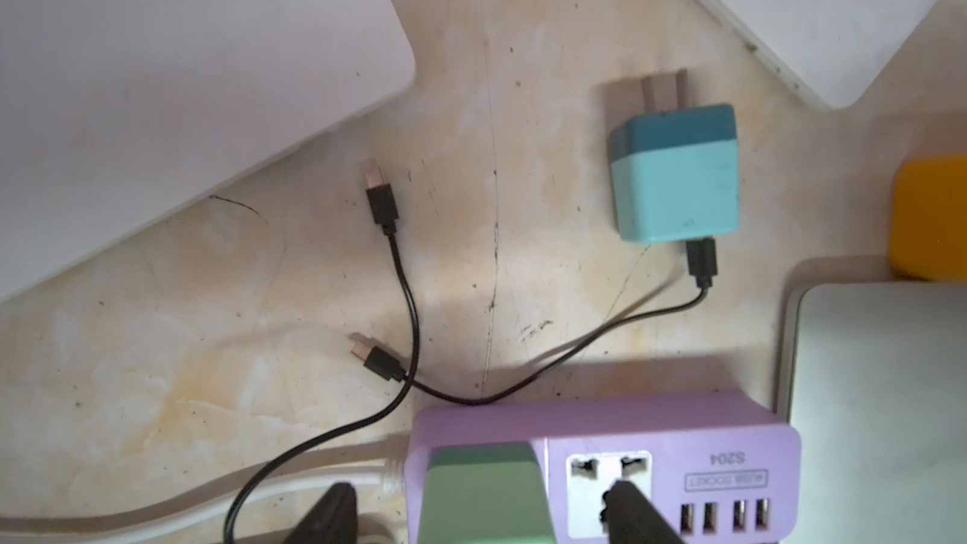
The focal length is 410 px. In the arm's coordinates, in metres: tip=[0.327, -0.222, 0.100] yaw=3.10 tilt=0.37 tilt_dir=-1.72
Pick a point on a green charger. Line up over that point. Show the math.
Green charger: at (484, 530)
Where the gripper would land: (468, 370)
Offset right in the picture ≈ 0.003 m
Offset up in the picture ≈ -0.019 m
Picture right, in the arm's axes = (cos(yaw), sin(yaw)) = (cos(3.10), sin(3.10)) = (-0.999, 0.042)
Picture up, in the arm's axes = (-sin(yaw), cos(yaw)) = (-0.042, -0.999)
Move = offset right × picture right + offset up × picture up = 0.003 × (-0.999, 0.042) + (-0.019) × (-0.042, -0.999) = (-0.002, 0.019) m
Target = tip + move = (0.327, -0.222) + (-0.002, 0.019) = (0.325, -0.203) m
Distance to move = √((-0.002)² + 0.019²) = 0.019 m
Lined up before the move (within 0.02 m)? 0.019 < 0.02, so yes
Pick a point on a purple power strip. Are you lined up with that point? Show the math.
Purple power strip: at (710, 449)
Where the gripper would land: (468, 370)
Offset right in the picture ≈ 0.093 m
Offset up in the picture ≈ -0.021 m
Picture right, in the arm's axes = (cos(yaw), sin(yaw)) = (cos(3.10), sin(3.10)) = (-0.999, 0.042)
Picture up, in the arm's axes = (-sin(yaw), cos(yaw)) = (-0.042, -0.999)
Move = offset right × picture right + offset up × picture up = 0.093 × (-0.999, 0.042) + (-0.021) × (-0.042, -0.999) = (-0.092, 0.025) m
Target = tip + move = (0.327, -0.222) + (-0.092, 0.025) = (0.235, -0.197) m
Distance to move = √((-0.092)² + 0.025²) = 0.095 m
Lined up (within 0.02 m)? 0.095 ≥ 0.02, so no
